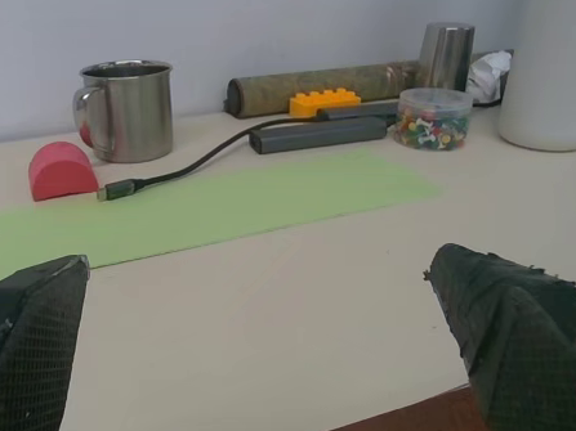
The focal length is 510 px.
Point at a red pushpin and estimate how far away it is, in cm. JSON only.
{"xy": [59, 166], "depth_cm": 38.5}
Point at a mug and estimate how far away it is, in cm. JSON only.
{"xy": [123, 113], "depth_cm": 42.8}
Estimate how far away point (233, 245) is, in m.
0.319
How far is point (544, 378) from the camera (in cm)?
6.8
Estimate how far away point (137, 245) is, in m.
0.321
